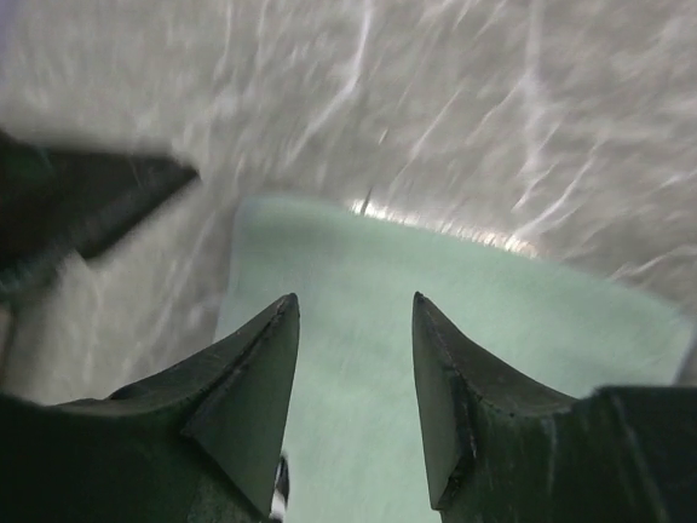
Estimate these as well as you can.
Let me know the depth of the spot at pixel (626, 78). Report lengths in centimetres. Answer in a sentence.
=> The distance from the camera to the spot at pixel (626, 78) is 22.6 cm.
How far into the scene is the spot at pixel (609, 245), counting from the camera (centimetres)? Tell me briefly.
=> The depth of the spot at pixel (609, 245) is 22.3 cm.
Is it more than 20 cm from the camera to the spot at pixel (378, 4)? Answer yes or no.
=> Yes
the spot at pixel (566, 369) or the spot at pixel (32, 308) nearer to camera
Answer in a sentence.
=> Between the spot at pixel (566, 369) and the spot at pixel (32, 308), the one more in the foreground is the spot at pixel (566, 369).
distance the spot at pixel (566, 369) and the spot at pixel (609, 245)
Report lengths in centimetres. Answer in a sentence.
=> The straight-line distance between the spot at pixel (566, 369) and the spot at pixel (609, 245) is 6.4 cm.
